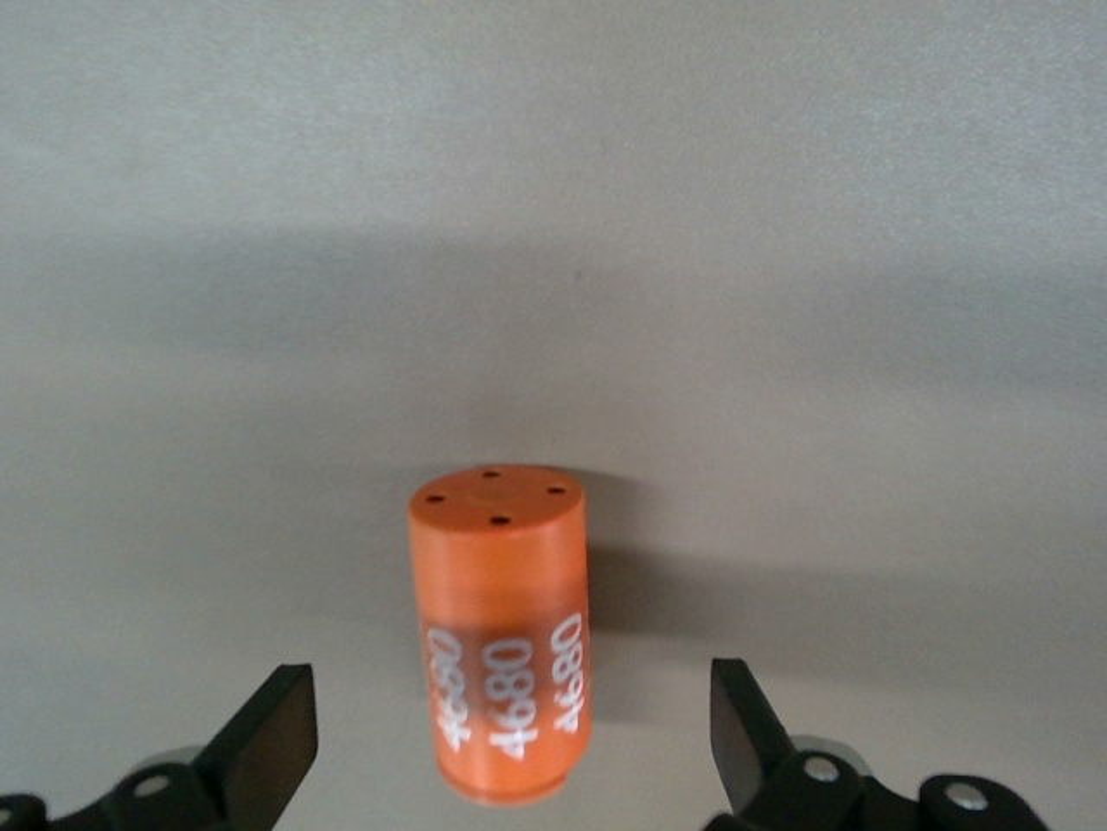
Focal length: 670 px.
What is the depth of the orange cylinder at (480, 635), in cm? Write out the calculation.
Real size ≈ 4.2 cm
Edge pixels: (422, 637), (588, 632)
Apparent size = √((588 - 422)² + (637 - 632)²) = 166 px
Distance = focal length · real size / apparent size = 670 · 4.2 / 166 = 17.0 cm
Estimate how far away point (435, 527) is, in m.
0.16
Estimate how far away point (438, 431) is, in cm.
18.9
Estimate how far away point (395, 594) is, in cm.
20.7
